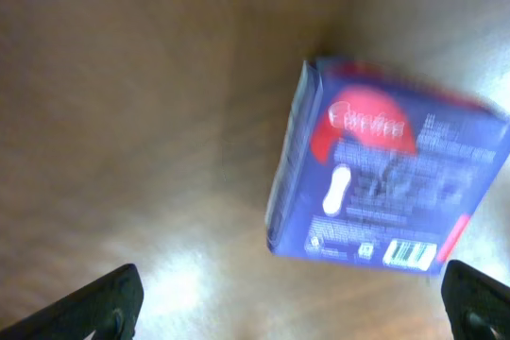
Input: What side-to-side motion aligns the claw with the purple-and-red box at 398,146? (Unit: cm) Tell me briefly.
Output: It's 5.7 centimetres right.
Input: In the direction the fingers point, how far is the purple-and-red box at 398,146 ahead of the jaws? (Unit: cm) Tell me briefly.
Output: About 8.4 centimetres.
